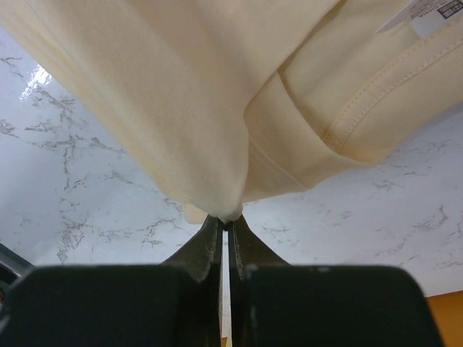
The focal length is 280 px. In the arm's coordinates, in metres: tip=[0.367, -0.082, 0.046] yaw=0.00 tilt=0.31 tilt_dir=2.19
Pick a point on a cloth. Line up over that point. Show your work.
Cloth: pixel (240, 101)
Going straight down, the gripper lands at: (237, 174)
Error right in the image ≈ 0.004 m
Error up in the image ≈ 0.053 m
Image right, in the arm's axes = (cos(yaw), sin(yaw)) = (cos(0.00), sin(0.00)) = (1.000, 0.000)
Image up, in the arm's axes = (-sin(yaw), cos(yaw)) = (0.000, 1.000)
Move = error right * image right + error up * image up = 0.004 * (1.000, 0.000) + 0.053 * (0.000, 1.000) = (0.004, 0.053) m
New position = tip + move = (0.367, -0.082) + (0.004, 0.053) = (0.371, -0.029) m
Length of the move = sqrt(0.004^2 + 0.053^2) = 0.053 m
Lined up before the move (within 0.02 m)? 0.053 >= 0.02, so no
